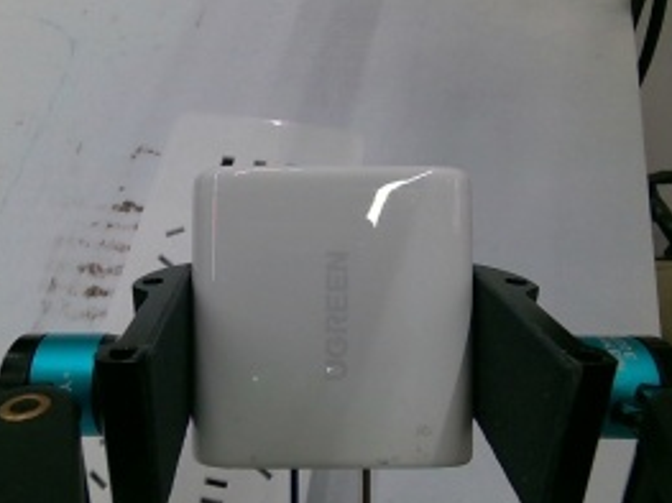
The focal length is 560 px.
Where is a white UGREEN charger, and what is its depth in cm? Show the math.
Location: (333, 246)
Edge pixels: (332, 169), (332, 465)
Apparent size = 465 - 169 = 296 px
Actual size: about 4.5 cm
Distance = focal length * actual size / apparent size = 560 * 4.5 / 296 = 8.5 cm
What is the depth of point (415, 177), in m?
0.083
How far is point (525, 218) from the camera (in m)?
0.252
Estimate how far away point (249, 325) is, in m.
0.082
